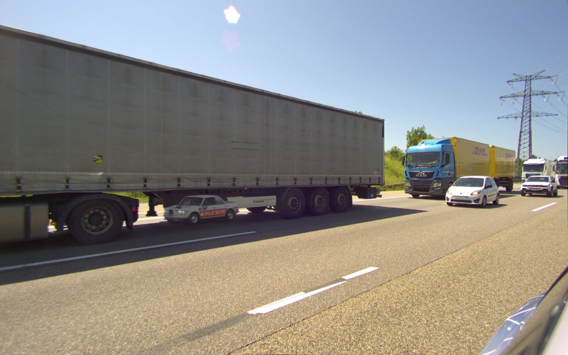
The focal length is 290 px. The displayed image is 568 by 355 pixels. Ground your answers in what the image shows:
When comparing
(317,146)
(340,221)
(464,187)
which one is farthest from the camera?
(464,187)

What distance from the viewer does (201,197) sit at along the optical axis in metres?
8.15

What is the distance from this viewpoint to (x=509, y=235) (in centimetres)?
724

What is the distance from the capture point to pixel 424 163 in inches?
736

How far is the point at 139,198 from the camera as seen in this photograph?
7.38m

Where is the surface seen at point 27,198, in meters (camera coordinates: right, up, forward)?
(-5.74, -0.53, 6.68)

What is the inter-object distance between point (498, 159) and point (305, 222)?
2444 centimetres

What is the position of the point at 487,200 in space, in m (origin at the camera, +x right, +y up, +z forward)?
(9.81, -1.18, 13.90)

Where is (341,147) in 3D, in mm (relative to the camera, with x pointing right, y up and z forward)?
(2396, 988, 11389)

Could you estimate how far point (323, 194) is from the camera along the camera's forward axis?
35.7 feet

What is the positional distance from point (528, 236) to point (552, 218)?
4551mm

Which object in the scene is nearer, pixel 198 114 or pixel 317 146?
pixel 198 114

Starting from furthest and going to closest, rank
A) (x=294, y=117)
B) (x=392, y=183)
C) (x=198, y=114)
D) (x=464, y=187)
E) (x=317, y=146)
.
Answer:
(x=392, y=183) → (x=464, y=187) → (x=317, y=146) → (x=294, y=117) → (x=198, y=114)

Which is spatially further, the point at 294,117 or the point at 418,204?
the point at 418,204

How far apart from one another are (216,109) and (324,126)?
4398 millimetres

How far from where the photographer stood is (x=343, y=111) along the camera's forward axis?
1152 centimetres

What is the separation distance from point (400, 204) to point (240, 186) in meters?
9.54

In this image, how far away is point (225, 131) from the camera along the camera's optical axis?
26.6 feet

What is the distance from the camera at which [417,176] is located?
18947 mm

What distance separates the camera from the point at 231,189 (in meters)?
8.56

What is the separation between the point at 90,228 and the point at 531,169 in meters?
51.4

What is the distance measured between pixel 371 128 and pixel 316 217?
502 centimetres

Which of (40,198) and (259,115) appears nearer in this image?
(40,198)
